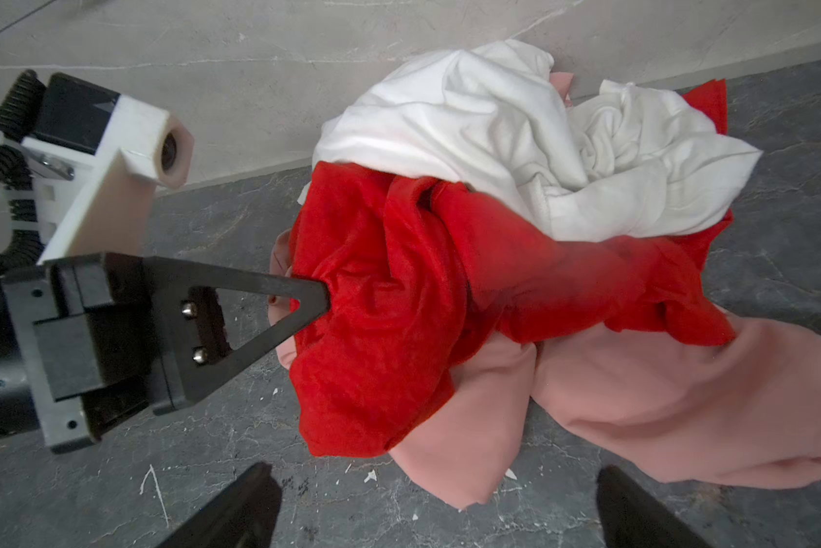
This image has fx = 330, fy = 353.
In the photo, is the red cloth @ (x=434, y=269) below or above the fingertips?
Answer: In the photo, the red cloth @ (x=434, y=269) is above the fingertips.
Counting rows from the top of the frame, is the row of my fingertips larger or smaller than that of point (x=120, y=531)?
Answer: The row number is smaller for the fingertips.
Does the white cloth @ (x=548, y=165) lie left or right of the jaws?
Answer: right
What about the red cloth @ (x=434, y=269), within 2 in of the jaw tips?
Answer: No.
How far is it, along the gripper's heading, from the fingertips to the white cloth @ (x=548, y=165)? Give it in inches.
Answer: Looks like 7.2 in.
